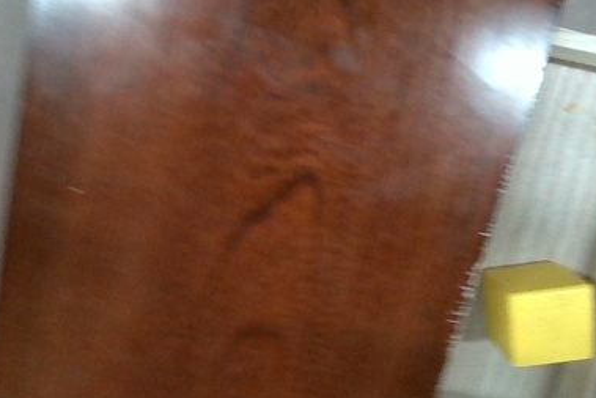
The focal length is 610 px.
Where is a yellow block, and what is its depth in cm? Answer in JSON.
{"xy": [538, 304], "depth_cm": 36.4}
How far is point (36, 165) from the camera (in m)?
0.327
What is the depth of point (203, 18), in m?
0.306
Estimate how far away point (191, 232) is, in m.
0.328
